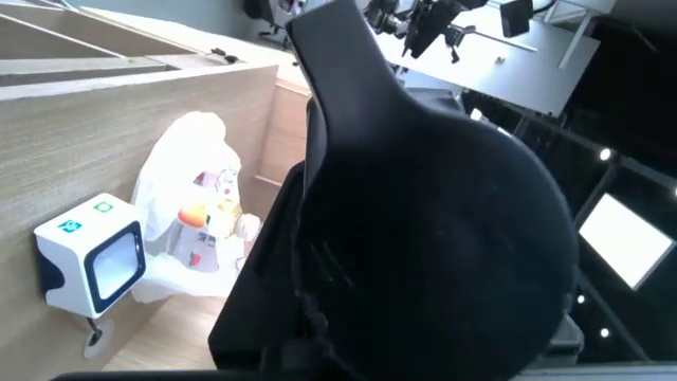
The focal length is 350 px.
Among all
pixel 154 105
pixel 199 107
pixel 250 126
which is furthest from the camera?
pixel 250 126

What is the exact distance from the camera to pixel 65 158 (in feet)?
1.16

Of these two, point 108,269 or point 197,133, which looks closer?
point 108,269

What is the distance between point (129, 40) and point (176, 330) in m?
0.73

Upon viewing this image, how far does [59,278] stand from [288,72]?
758 millimetres

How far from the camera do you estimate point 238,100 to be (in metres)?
0.72

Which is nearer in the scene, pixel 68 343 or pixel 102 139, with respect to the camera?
pixel 102 139

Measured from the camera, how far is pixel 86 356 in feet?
1.74

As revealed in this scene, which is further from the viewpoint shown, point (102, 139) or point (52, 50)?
point (52, 50)

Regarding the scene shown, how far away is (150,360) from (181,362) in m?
0.05

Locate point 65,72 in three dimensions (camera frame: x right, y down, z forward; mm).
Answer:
(-307, -131, 386)

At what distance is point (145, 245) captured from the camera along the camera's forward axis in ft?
1.56

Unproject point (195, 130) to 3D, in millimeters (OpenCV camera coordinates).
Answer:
(-204, -84, 496)

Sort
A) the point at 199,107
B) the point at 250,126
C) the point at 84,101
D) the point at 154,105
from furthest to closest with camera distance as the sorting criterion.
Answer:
the point at 250,126
the point at 199,107
the point at 154,105
the point at 84,101

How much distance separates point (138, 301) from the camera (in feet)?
1.98

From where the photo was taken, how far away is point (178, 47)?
2.879 feet

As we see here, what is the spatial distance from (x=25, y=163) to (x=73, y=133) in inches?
2.07

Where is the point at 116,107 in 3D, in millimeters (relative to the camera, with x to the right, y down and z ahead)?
(-253, -94, 394)

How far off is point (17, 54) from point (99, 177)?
0.50 m

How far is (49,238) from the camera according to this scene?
1.125 feet

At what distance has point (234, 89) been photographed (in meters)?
0.68

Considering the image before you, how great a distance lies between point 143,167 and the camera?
0.48 meters

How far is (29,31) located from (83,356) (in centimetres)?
60.6
